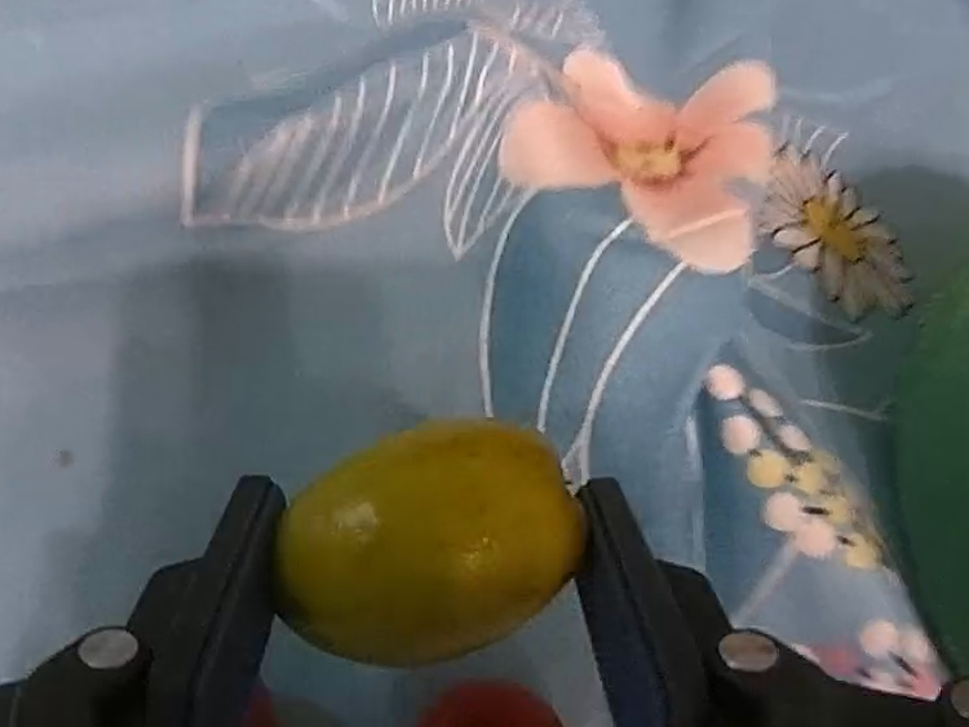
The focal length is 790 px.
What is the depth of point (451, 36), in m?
0.206
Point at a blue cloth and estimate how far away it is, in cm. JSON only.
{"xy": [51, 103], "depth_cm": 19.4}
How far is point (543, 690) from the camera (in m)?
0.146
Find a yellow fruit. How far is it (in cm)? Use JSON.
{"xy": [432, 558], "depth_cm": 9.7}
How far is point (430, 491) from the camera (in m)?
0.102
